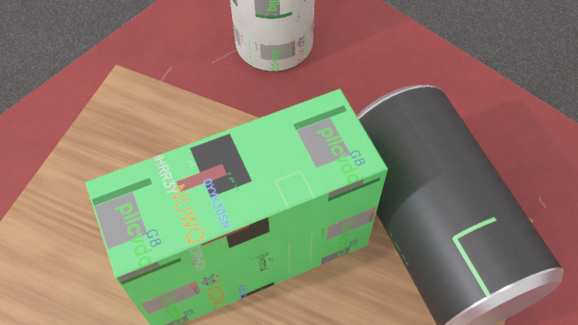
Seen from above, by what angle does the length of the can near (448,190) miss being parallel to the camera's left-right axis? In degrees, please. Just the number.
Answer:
67
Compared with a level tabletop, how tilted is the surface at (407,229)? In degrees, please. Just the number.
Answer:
63
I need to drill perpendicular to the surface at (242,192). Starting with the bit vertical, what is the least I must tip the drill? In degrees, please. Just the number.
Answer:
0
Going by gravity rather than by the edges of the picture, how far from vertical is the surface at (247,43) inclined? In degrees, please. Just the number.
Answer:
0
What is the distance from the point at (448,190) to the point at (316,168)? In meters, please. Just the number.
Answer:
0.070
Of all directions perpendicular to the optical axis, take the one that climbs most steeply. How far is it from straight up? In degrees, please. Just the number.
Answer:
60
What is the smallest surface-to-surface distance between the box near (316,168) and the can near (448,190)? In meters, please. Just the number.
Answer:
0.005
